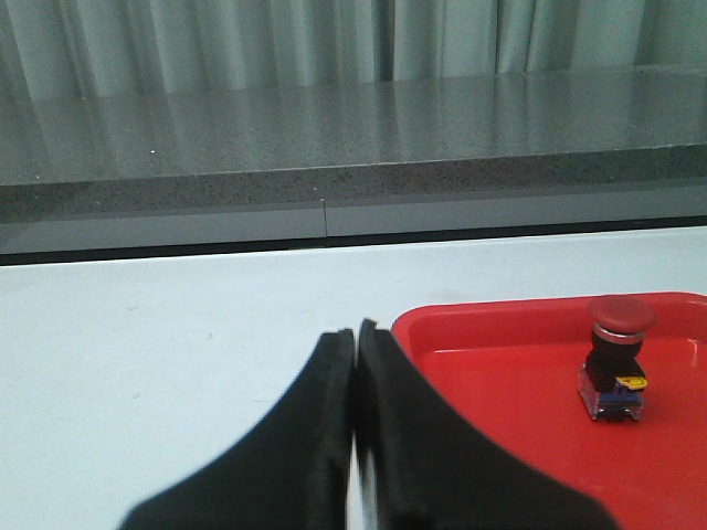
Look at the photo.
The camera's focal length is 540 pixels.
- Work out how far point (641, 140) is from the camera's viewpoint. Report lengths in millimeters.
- The camera is 598 millimeters from point (641, 140).
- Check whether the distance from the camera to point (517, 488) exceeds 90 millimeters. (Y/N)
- N
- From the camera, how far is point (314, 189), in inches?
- Maybe 23.4 inches.
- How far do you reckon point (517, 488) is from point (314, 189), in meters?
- approx 0.547 meters
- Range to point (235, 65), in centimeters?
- Approximately 104.5 centimeters.
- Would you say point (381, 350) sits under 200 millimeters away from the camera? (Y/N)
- Y
